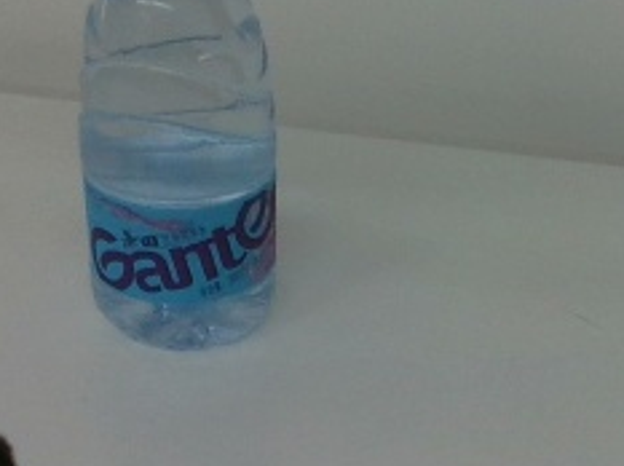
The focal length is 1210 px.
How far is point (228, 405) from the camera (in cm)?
41.1
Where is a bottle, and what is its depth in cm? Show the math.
Pixel: (175, 49)
Opposite edges: (84, 101), (271, 101)
Apparent size = 271 − 84 = 187 px
True size ≈ 6.0 cm
Distance from the camera = focal length × true size ÷ apparent size = 1210 × 6.0 ÷ 187 = 38.8 cm
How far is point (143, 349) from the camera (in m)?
0.435
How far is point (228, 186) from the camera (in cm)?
39.9
